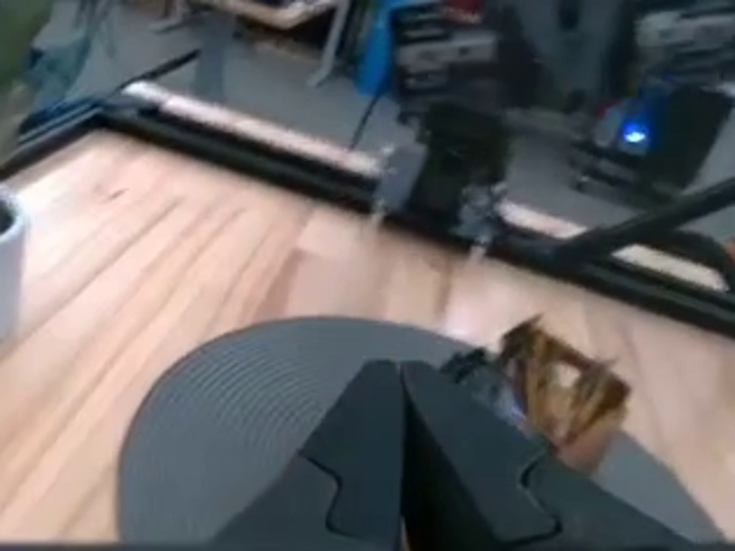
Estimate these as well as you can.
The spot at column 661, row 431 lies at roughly 58.7 cm from the camera.
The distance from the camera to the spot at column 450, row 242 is 77.8 cm.
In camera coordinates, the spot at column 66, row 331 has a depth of 47.9 cm.
